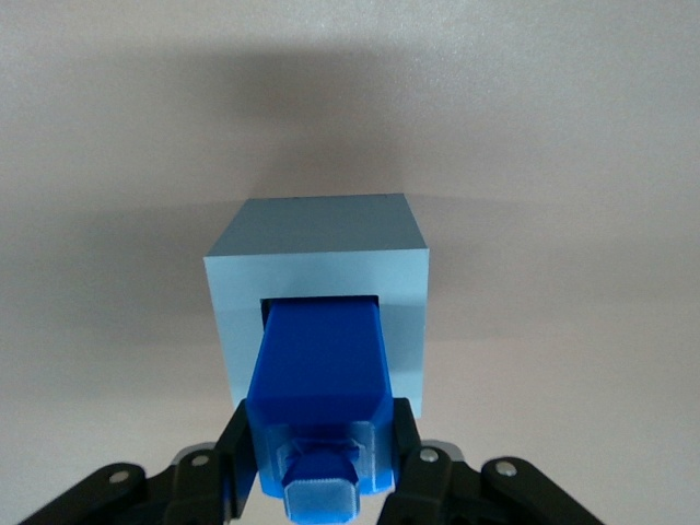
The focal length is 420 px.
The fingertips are 0.113 m off the table.
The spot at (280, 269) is 0.077 m above the table.
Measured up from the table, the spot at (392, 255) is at 0.077 m.
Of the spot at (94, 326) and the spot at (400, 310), the spot at (400, 310) is higher.
